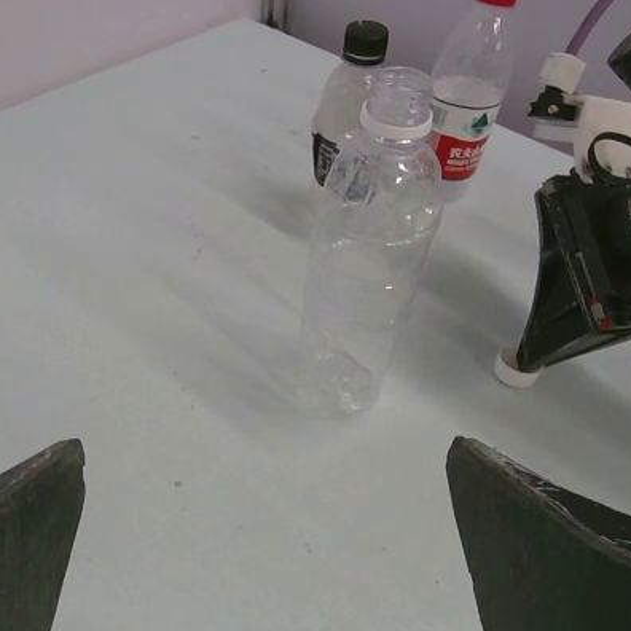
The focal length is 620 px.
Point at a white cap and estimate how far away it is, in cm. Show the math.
Pixel: (507, 370)
Edge pixels: (495, 356), (532, 384)
Apparent size = √((532 - 495)² + (384 - 356)²) = 46 px
Actual size ≈ 3.1 cm
Depth = focal length · actual size / apparent size = 620 · 3.1 / 46 = 41.8 cm
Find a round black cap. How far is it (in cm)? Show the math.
Pixel: (365, 48)
Edge pixels: (344, 43), (388, 43)
Apparent size = 388 - 344 = 44 px
Actual size ≈ 2.9 cm
Depth = focal length · actual size / apparent size = 620 · 2.9 / 44 = 40.9 cm
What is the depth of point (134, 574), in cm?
33.5
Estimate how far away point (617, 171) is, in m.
0.355
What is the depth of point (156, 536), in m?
0.349
